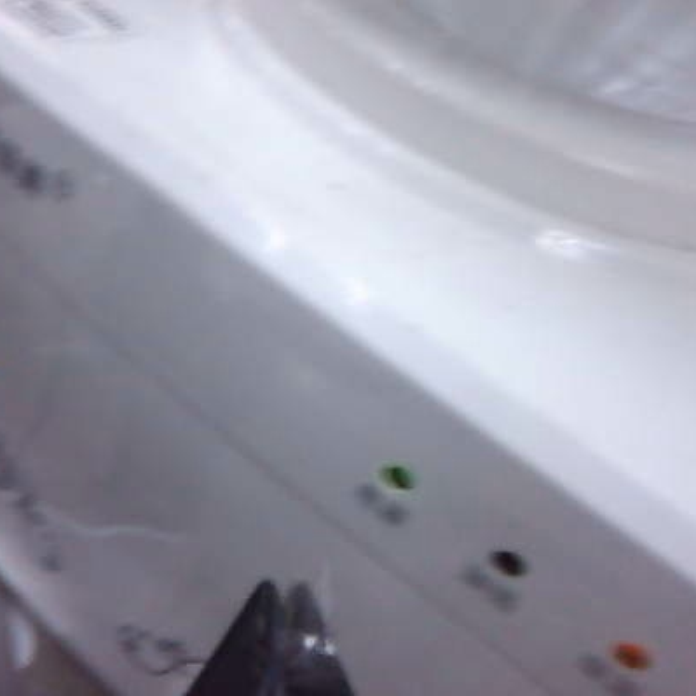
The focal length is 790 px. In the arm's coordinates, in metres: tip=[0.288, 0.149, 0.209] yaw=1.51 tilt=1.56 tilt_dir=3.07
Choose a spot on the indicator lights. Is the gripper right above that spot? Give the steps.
Indicator lights: pixel (396, 477)
Spot straight below the gripper: (276, 583)
Gap right in the image ≈ 0.023 m
Gap up in the image ≈ 0.041 m
Image right, in the arm's axes = (cos(yaw), sin(yaw)) = (cos(1.51), sin(1.51)) = (0.061, 0.998)
Image up, in the arm's axes = (-sin(yaw), cos(yaw)) = (-0.998, 0.061)
Move = gap right * image right + gap up * image up = 0.023 * (0.061, 0.998) + 0.041 * (-0.998, 0.061) = (-0.040, 0.025) m
Goal = tip + move = (0.288, 0.149) + (-0.040, 0.025) = (0.248, 0.174) m
Distance to move = sqrt((-0.040)^2 + 0.025^2) = 0.047 m
Lined up (within 0.02 m)? 0.047 >= 0.02, so no
